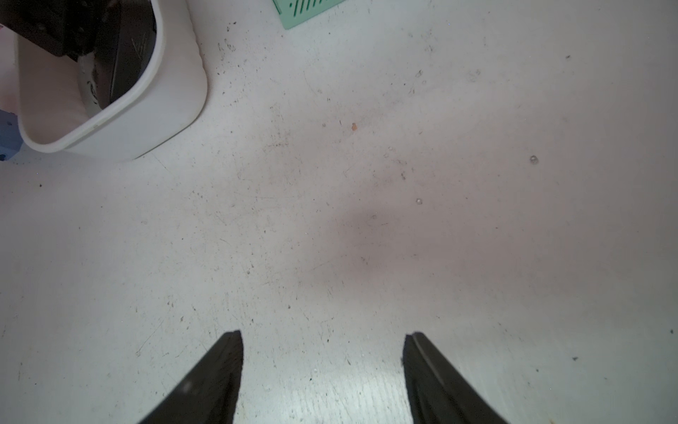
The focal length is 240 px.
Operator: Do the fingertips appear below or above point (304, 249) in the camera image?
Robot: The fingertips appear below point (304, 249) in the camera image.
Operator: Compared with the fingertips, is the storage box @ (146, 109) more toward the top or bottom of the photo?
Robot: The storage box @ (146, 109) is nearer the top of the photo than the fingertips.
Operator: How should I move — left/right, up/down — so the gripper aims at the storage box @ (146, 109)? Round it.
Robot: Adjust 6 inches left and 3 inches up.
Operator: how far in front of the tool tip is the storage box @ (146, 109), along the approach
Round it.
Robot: Still 6 inches.
